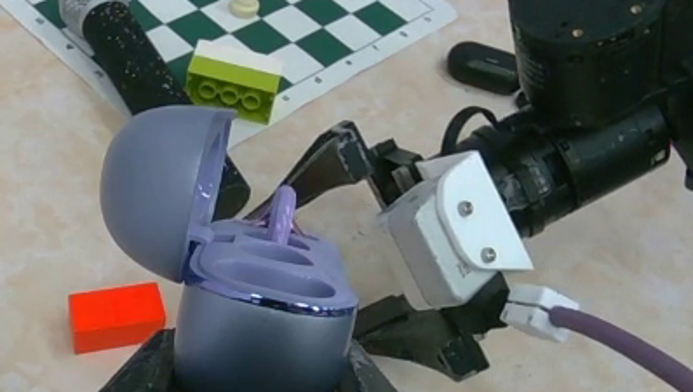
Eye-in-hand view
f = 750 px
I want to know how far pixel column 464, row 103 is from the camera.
63.0 centimetres.
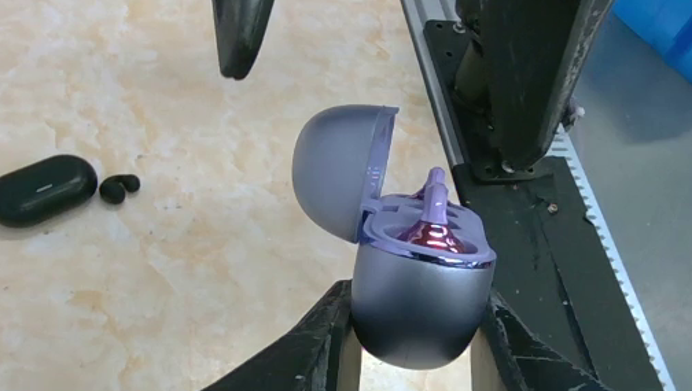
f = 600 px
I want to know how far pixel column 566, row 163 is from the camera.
53.5 centimetres.
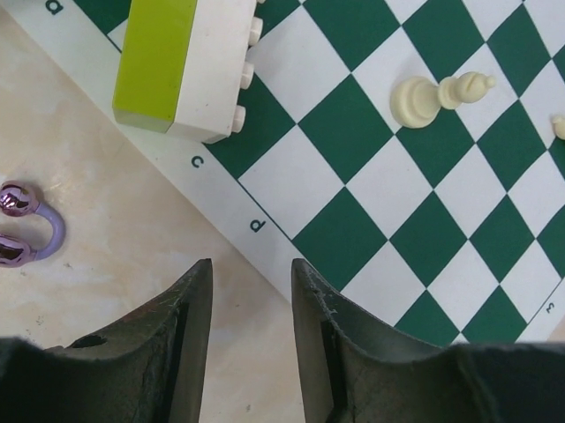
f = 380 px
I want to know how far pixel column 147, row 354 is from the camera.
6.0 centimetres.
